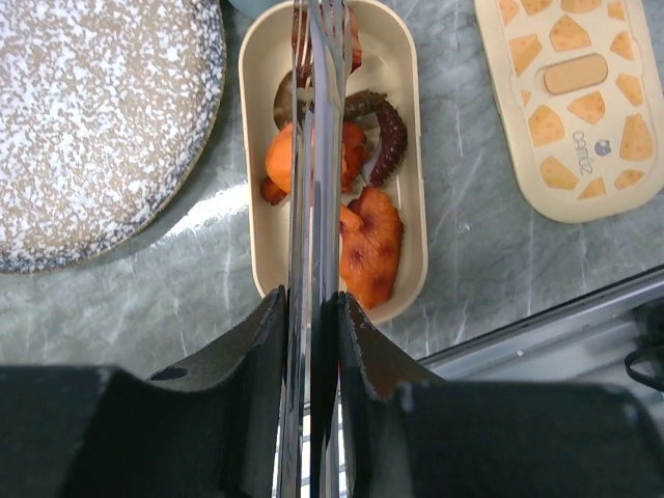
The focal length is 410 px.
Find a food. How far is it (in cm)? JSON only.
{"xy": [369, 248], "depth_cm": 25.2}
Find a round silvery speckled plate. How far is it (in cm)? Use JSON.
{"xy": [111, 85], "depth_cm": 26.9}
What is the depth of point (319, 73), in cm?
13.8
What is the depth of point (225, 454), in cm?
7.1
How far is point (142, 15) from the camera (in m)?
0.266
